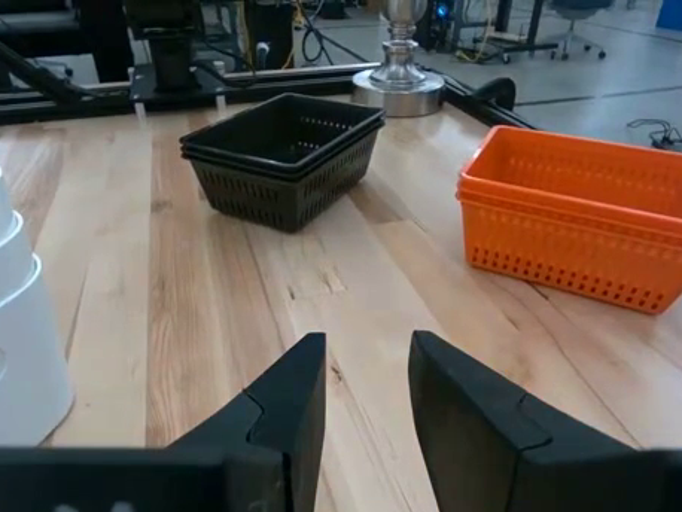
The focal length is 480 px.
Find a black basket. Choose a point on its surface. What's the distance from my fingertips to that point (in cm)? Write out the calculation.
Where the fingertips would meet: pixel (370, 353), depth ≈ 10.9 cm
Black basket: pixel (273, 192), depth ≈ 36.1 cm
Ahead = object depth − fingertip depth = 36.1 − 10.9 = 25.2 cm
Right of the fingertips ≈ -4.8 cm
Down from the fingertips ≈ -7.8 cm
Distance = √(ahead² + right² + down²) = √(25.2² + (-4.8)² + (-7.8)²) = 26.8 cm
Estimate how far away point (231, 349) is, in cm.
28.1
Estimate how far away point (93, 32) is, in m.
0.942
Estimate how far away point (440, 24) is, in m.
4.516
